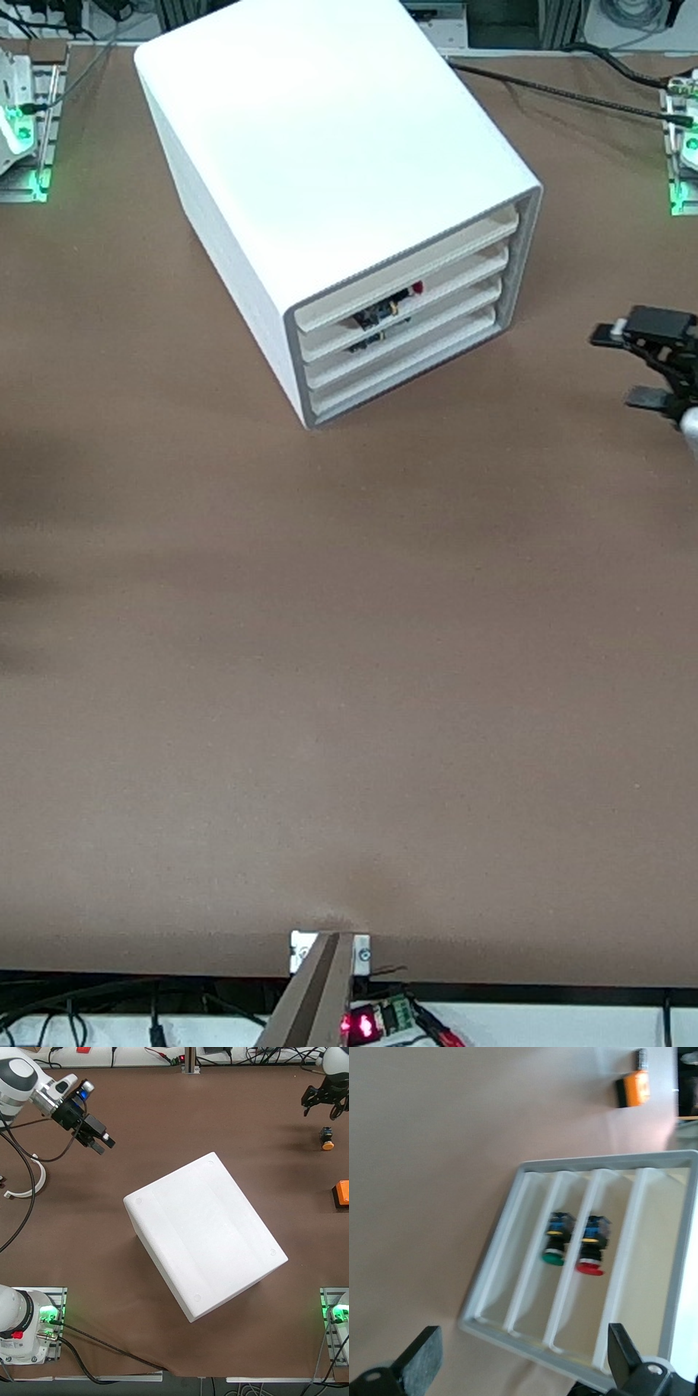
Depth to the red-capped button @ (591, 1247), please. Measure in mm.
372
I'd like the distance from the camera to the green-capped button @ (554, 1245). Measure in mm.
411
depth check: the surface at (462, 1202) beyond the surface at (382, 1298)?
Yes
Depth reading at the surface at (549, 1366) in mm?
320
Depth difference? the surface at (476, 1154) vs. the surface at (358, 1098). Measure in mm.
122
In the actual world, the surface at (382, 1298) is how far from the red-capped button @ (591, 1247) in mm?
265
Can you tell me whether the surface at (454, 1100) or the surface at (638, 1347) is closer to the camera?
surface at (638, 1347)
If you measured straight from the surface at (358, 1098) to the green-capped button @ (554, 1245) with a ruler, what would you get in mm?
291
